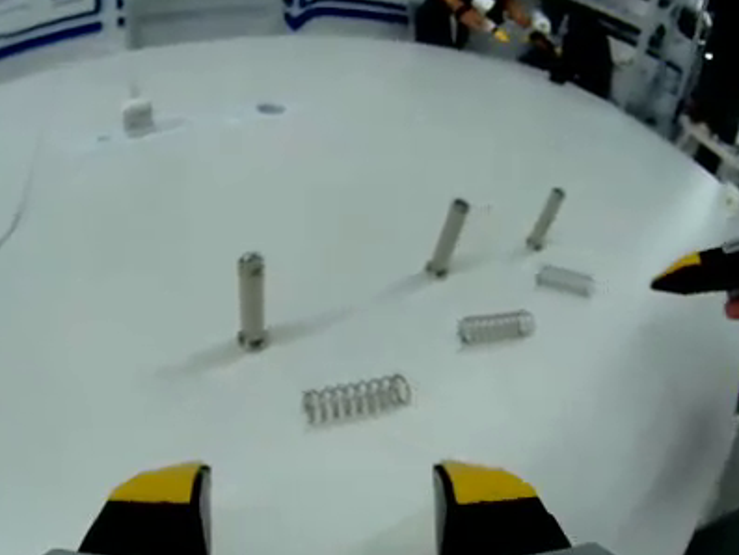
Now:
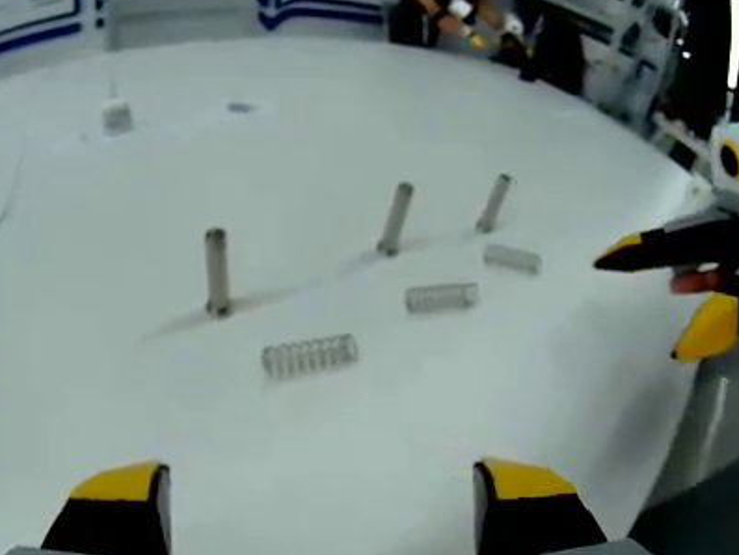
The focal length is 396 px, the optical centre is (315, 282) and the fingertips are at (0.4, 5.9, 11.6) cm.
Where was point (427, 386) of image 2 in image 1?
[483, 430]
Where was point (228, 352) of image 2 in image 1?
[265, 393]
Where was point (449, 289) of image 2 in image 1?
[504, 318]
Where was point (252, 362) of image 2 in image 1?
[292, 405]
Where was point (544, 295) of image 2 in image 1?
[599, 321]
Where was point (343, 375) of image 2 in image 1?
[395, 421]
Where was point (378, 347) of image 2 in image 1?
[432, 387]
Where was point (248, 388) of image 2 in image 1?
[291, 433]
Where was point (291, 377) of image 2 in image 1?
[336, 423]
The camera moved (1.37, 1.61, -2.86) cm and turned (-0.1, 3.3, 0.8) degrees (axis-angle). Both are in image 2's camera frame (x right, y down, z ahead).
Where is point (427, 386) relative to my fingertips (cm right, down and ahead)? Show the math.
Match in image 1: (483, 430)
Lens distortion: too large to triangulate
Depth by eye ≈ 21.9 cm
Right of the camera ≈ 6.5 cm
Down from the camera ≈ 6.1 cm
From the fingertips = (right, down, depth) - fingertips = (6.5, 6.1, 21.9) - (0.4, 5.9, 11.6) = (6.1, 0.2, 10.3) cm
Would closing now pinch that exact spot? no
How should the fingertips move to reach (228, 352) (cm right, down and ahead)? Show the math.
Match in image 1: (265, 393)
Lens distortion: small
With the camera's turn undone = (265, 393) rotated by (0.1, -3.3, -0.8) degrees = (243, 394)
Parallax in y = 394 - 352 = 42 px
Pixels from centre = 394 - 282 = 112 px
Depth = (focal length * move down - pixels from centre * move ahead) / parallax = (396 * 1.61 - 112 * (-2.86)) / 42 = (637.56 - (-320.32)) / 42 = 957.88 / 42 = 22.8 cm
Right of the camera ≈ -5.2 cm
Down from the camera ≈ 4.2 cm
From the fingertips = (right, down, depth) - fingertips = (-5.2, 4.2, 22.8) - (0.4, 5.9, 11.6) = (-5.6, -1.7, 11.2) cm
Would closing now pinch that exact spot? no
